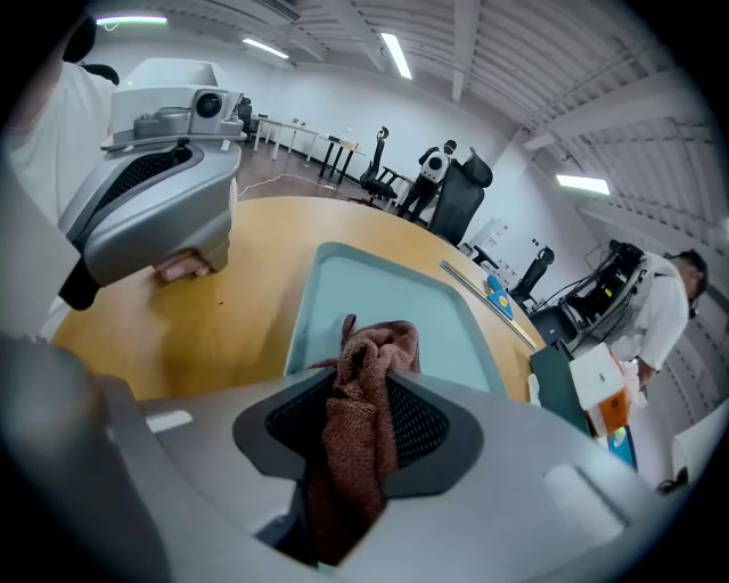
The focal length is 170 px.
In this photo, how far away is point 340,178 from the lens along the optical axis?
3.214 meters

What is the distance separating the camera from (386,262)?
0.234 meters

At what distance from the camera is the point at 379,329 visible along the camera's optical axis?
0.459ft

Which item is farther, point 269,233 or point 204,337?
point 269,233

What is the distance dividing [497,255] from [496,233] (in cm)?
50.7

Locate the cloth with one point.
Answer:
[367, 393]

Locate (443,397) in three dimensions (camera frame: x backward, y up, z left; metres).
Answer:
(-0.062, -0.048, -0.036)

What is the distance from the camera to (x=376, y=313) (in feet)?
0.578

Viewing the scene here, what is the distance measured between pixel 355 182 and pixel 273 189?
88.68 inches

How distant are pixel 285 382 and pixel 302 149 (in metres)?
5.180

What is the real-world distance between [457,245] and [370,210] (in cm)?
108.8

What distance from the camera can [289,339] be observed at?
12.0 centimetres

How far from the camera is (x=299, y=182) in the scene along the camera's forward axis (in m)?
2.467

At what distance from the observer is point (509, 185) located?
255.5 cm

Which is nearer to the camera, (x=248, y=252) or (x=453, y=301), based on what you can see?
(x=248, y=252)

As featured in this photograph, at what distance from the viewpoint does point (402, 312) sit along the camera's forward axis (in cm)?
19.5

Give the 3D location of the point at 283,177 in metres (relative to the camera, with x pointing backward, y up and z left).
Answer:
(-2.406, 1.774, 1.264)

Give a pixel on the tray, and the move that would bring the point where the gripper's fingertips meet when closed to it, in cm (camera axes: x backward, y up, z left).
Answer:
(382, 290), offset (-9.8, 4.7, -3.3)

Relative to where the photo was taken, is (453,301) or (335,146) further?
(335,146)
